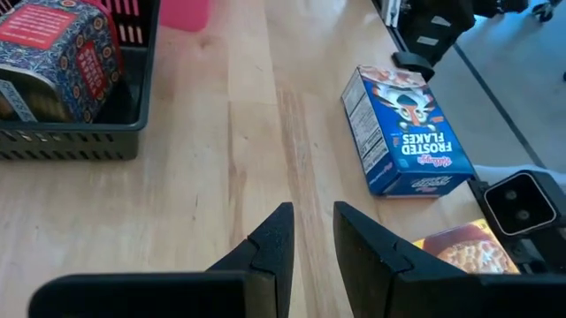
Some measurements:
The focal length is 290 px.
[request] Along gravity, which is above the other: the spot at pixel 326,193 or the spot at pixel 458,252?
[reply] spot at pixel 458,252
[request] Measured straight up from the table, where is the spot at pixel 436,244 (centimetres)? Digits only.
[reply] 4.1
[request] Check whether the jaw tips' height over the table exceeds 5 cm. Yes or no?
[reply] Yes
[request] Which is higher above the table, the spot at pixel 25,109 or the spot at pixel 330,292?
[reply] spot at pixel 25,109
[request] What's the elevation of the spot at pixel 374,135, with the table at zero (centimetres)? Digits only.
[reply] 3.1
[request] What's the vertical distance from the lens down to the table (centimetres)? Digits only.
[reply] 18.9
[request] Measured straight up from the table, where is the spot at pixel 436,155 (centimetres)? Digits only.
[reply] 4.2
